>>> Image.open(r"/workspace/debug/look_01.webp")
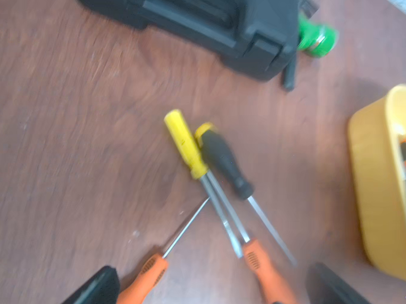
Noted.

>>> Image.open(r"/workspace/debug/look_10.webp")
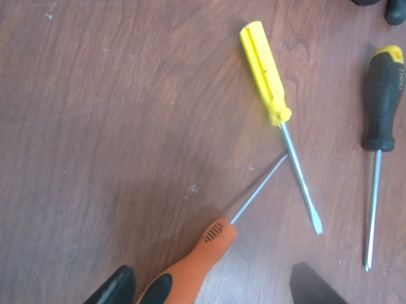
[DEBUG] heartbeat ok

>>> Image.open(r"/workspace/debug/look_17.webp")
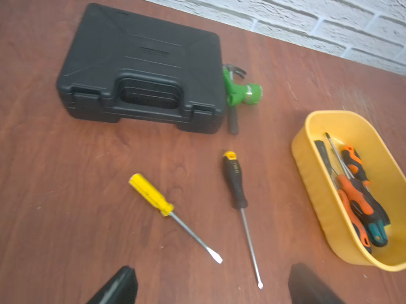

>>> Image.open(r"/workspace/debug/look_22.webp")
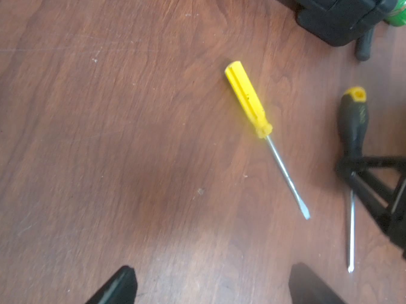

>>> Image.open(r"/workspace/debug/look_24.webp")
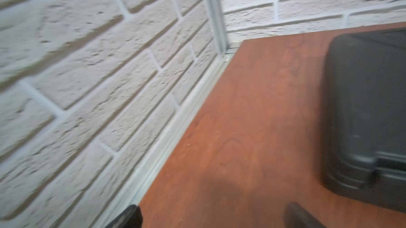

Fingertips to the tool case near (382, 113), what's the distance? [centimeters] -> About 14.3 centimetres
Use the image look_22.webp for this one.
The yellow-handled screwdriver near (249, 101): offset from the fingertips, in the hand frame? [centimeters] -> 3.1 centimetres right, 4.6 centimetres up, 12.3 centimetres forward
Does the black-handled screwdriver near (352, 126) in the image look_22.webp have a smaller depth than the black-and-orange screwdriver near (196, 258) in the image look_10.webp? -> No
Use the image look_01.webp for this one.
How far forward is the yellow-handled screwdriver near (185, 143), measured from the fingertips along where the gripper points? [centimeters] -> About 12.7 centimetres
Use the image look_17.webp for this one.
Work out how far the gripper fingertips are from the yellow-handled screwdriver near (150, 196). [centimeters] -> About 20.0 centimetres
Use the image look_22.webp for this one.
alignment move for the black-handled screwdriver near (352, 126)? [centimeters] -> 14.9 centimetres right, 1.5 centimetres up
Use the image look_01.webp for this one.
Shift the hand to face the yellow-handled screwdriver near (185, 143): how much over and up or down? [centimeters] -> 3.1 centimetres left, 0.4 centimetres up
